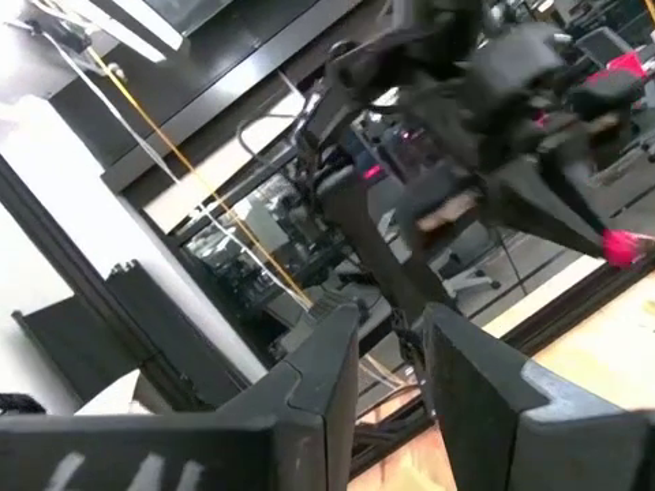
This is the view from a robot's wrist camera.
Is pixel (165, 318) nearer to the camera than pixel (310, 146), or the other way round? pixel (310, 146)
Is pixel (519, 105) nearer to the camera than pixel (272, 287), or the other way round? pixel (519, 105)
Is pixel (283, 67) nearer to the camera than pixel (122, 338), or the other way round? pixel (122, 338)
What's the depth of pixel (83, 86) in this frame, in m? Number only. 3.41
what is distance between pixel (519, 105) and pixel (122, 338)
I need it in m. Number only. 0.64
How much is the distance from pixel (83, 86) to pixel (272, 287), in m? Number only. 2.07
